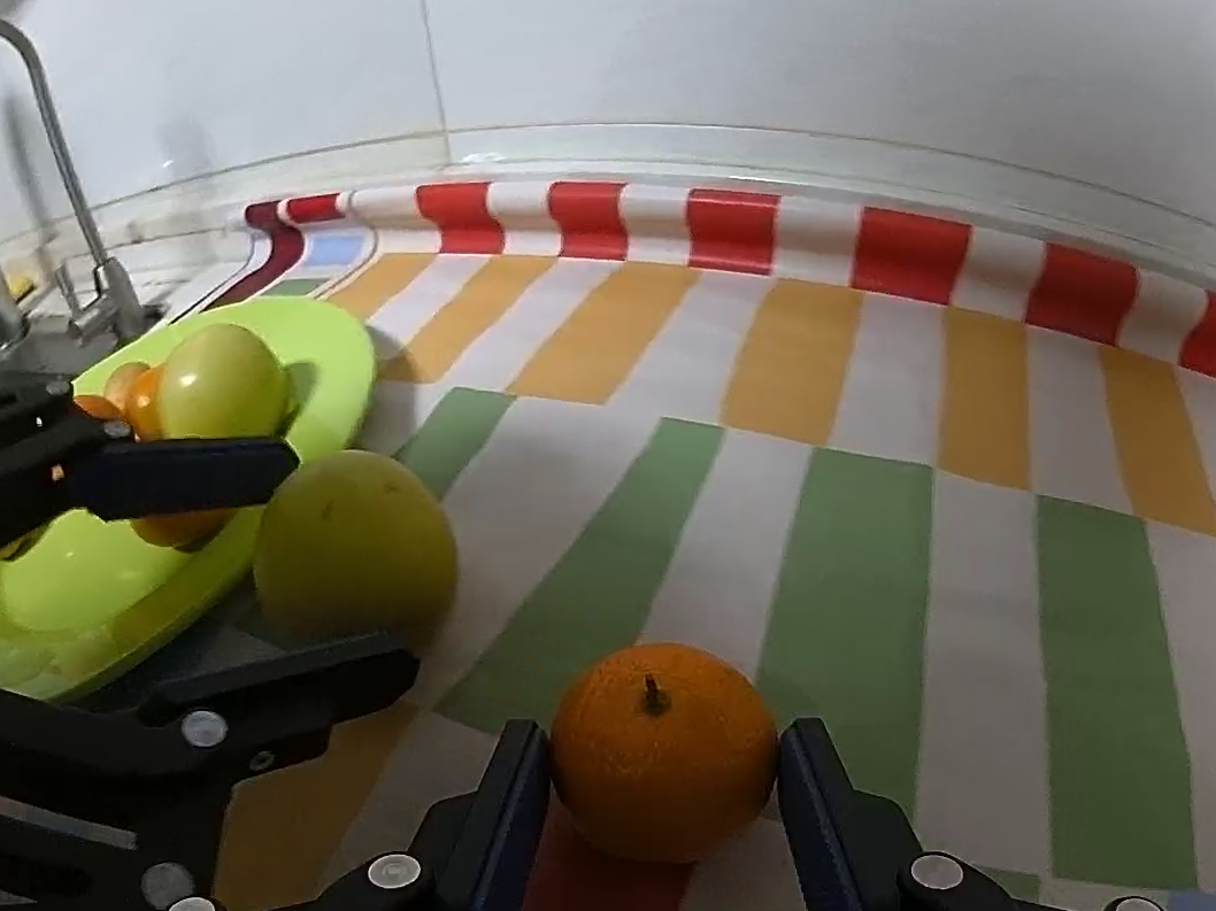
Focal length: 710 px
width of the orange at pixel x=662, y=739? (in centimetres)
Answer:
3.7
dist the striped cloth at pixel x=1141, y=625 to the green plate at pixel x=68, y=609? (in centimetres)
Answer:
32.3
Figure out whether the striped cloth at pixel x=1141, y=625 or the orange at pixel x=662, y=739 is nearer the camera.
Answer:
orange
